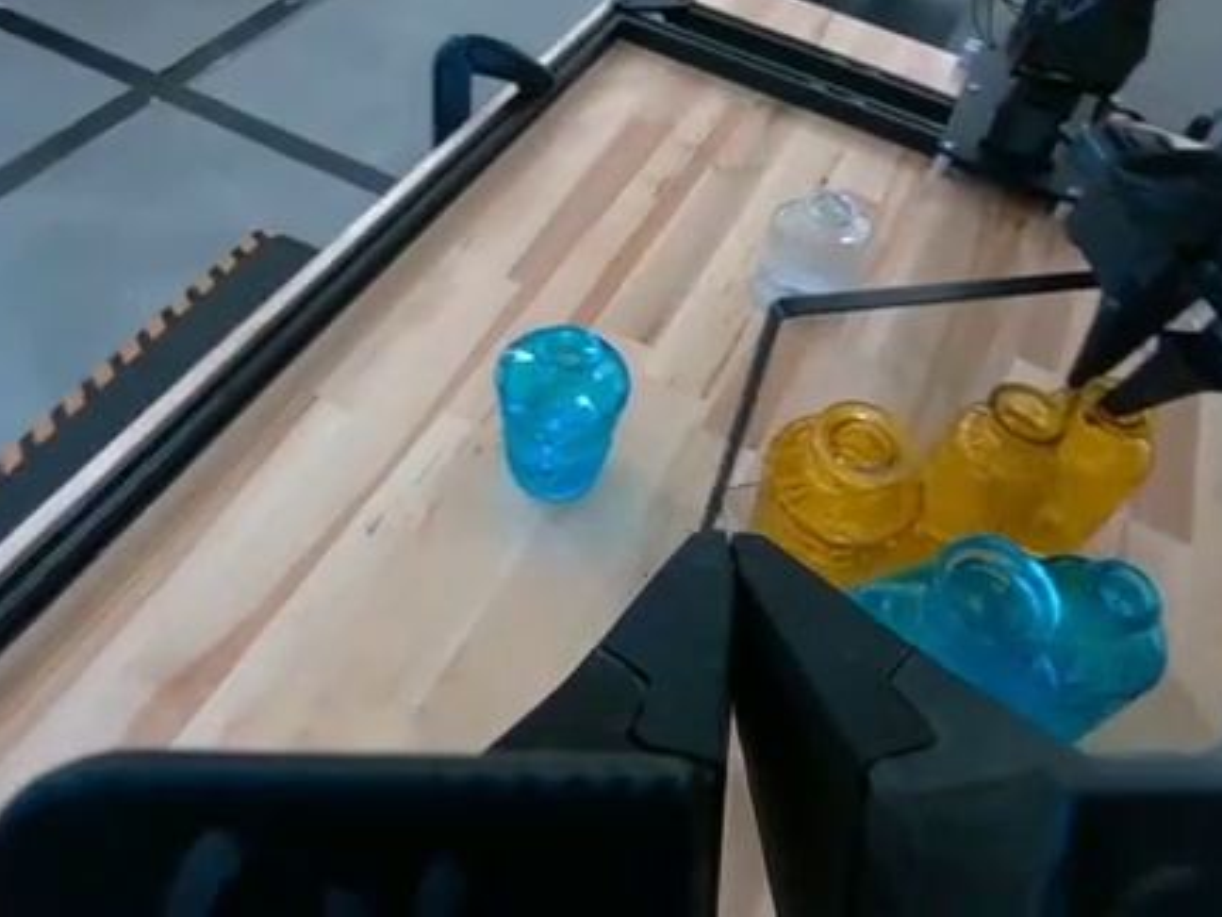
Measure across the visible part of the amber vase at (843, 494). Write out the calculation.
Real span ≈ 8.1 cm
Endpoints: (751, 526), (915, 471)
Span in the image = √((915 − 751)² + (526 − 471)²) = 173 px
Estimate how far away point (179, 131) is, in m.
2.02
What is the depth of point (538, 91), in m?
0.73
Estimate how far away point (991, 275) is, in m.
0.70
